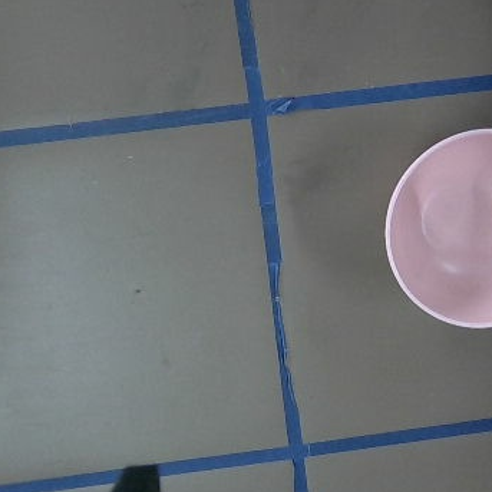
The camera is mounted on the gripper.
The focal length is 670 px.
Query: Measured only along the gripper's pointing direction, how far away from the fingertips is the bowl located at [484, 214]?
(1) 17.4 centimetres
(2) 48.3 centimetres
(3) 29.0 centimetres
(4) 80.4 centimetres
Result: (3) 29.0 centimetres
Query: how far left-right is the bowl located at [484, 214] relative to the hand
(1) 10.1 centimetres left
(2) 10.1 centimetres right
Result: (2) 10.1 centimetres right
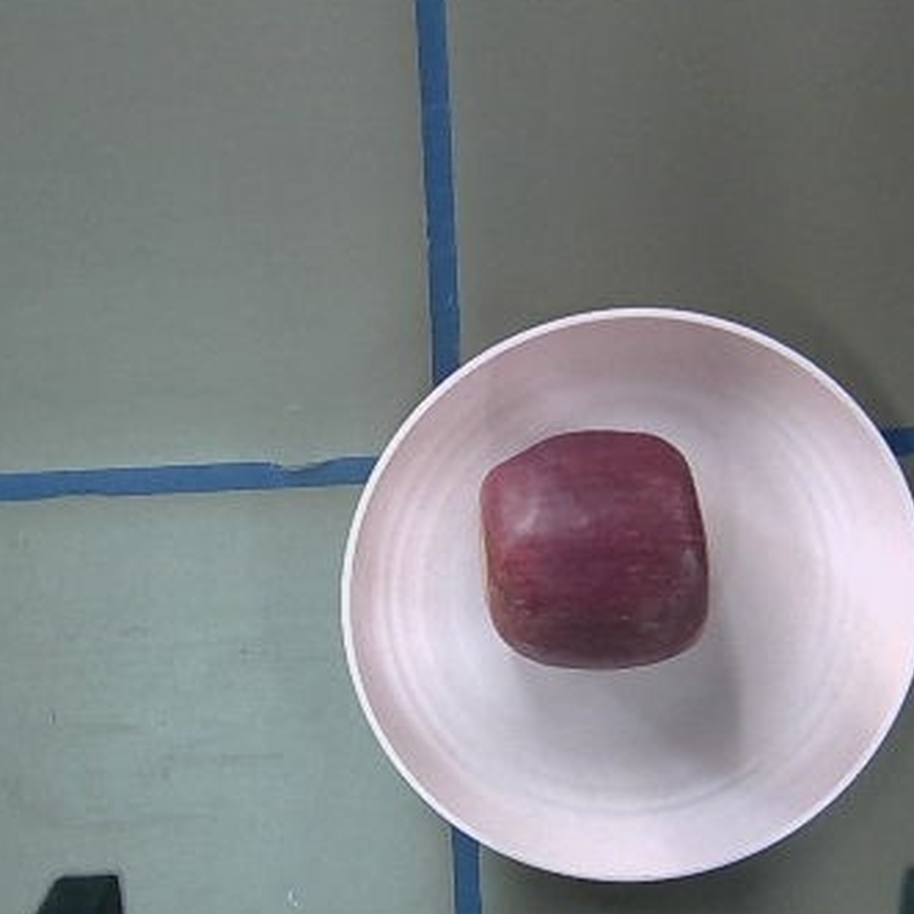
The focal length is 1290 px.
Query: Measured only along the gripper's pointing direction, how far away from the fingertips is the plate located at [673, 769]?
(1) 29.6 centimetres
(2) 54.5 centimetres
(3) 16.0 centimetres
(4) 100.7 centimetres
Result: (1) 29.6 centimetres
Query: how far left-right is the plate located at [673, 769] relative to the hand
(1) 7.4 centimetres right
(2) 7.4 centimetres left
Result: (1) 7.4 centimetres right
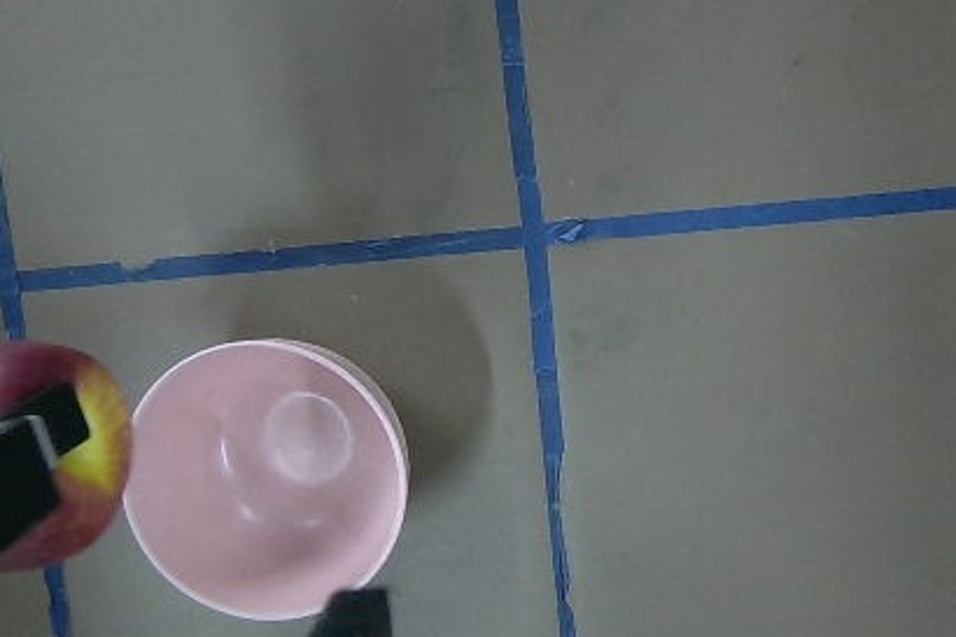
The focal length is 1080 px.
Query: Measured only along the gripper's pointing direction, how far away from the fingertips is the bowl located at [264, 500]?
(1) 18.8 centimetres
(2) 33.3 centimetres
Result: (2) 33.3 centimetres
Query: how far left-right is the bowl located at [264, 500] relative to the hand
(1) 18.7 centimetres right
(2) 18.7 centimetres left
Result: (2) 18.7 centimetres left
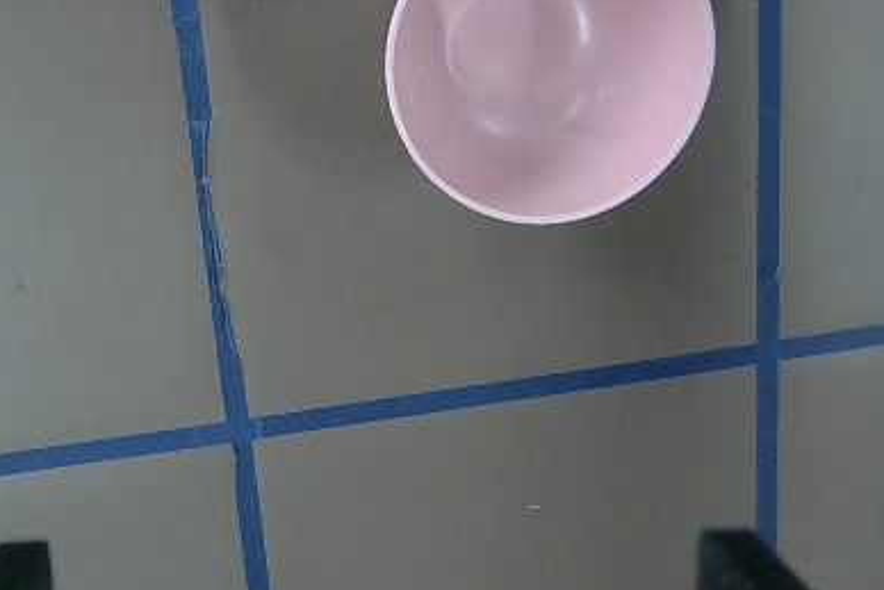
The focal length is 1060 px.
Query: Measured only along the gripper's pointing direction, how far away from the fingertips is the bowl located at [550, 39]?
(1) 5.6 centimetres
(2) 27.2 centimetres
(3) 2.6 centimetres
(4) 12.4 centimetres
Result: (2) 27.2 centimetres
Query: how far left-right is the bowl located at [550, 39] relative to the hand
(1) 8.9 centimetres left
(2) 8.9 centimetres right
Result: (2) 8.9 centimetres right
